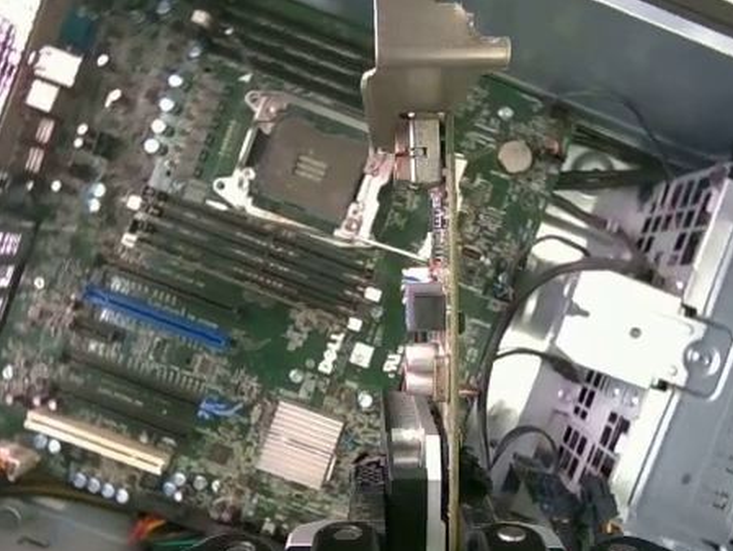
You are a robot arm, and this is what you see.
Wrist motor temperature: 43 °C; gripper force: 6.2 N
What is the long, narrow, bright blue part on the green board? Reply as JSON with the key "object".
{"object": "expansion slot"}
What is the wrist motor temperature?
43 °C
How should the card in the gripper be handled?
Hold it gently by its edges or metal bracket and avoid pressing on the components.
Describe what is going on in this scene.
A gripper is holding a circuit card with a metal bracket above the inside of an open computer case. Below it is a green motherboard with memory slots, expansion slots and a silver heatsink. Metal panels and black cables can be seen on the right.
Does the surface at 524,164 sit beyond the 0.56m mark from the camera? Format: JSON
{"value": false}
